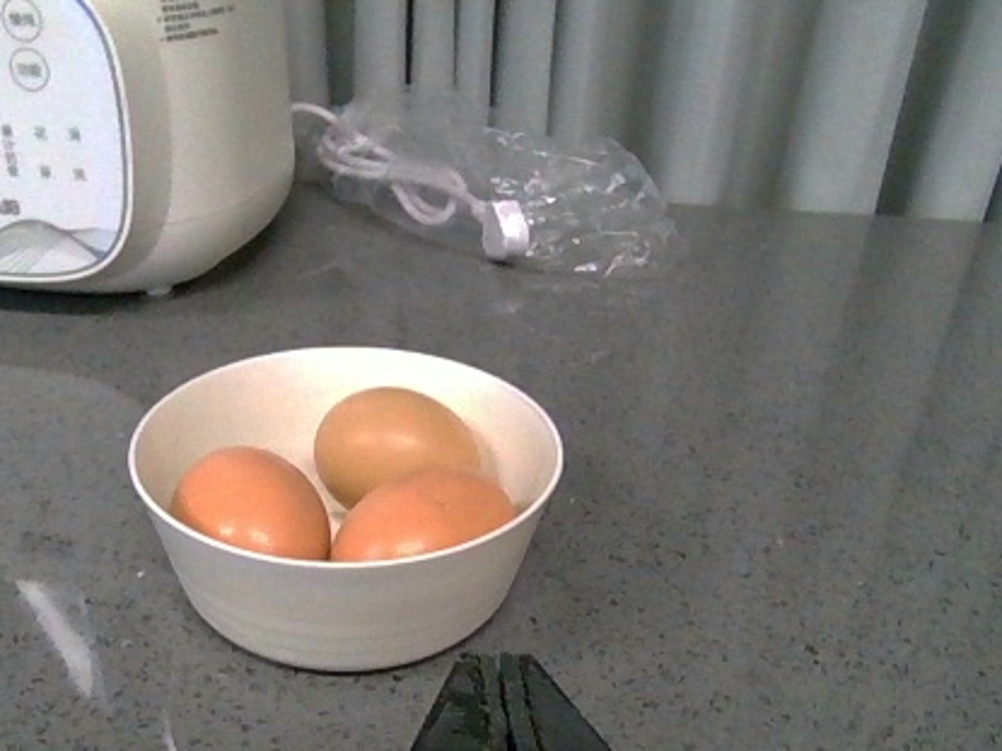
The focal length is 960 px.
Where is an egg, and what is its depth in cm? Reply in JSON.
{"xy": [240, 496], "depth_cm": 25.4}
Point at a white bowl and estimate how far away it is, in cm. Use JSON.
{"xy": [327, 616], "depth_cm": 23.3}
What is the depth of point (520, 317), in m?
0.477
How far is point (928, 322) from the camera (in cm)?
48.5
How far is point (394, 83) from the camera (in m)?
0.644
